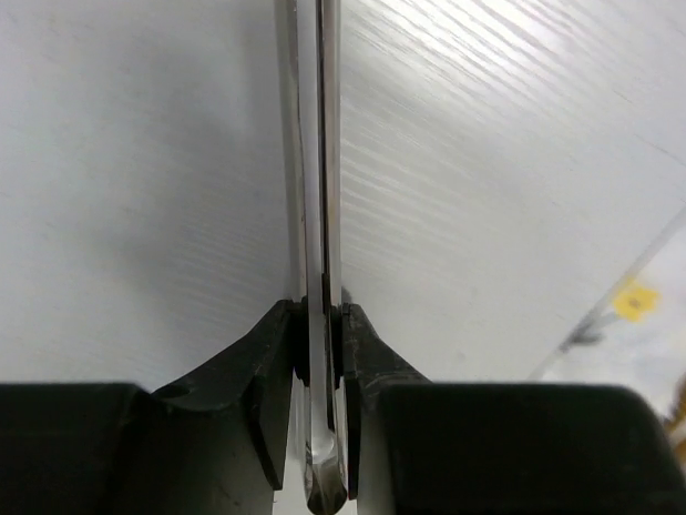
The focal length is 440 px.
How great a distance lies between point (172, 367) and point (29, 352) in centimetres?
5.0

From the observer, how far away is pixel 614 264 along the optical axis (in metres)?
0.153

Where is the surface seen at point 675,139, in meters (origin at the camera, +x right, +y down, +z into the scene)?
(0.101, -0.036, 0.133)

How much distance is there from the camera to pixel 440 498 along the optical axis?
0.095 ft

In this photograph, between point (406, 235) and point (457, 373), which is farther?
point (457, 373)

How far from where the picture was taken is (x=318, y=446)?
145 millimetres

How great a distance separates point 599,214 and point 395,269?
0.226 ft

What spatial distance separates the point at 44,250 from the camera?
0.134 m

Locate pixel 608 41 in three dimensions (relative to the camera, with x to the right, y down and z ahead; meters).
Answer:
(0.071, -0.058, 0.118)

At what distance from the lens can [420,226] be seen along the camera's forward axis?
5.52 inches

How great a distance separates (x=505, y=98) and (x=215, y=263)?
0.329ft

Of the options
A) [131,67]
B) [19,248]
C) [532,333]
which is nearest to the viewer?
[131,67]

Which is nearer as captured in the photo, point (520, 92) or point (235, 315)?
point (520, 92)

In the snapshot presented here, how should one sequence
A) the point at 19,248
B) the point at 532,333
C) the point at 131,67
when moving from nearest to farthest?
the point at 131,67, the point at 19,248, the point at 532,333

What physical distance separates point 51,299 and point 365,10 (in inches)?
5.20

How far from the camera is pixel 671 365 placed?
18.0 cm

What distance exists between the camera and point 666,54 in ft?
0.396

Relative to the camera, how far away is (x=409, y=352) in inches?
6.52

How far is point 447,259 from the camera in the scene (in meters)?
0.147

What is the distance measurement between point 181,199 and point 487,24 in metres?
0.097

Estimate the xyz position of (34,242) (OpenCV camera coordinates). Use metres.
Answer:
(-0.096, -0.005, 0.132)

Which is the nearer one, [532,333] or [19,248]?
[19,248]

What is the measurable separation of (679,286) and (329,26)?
0.503 ft
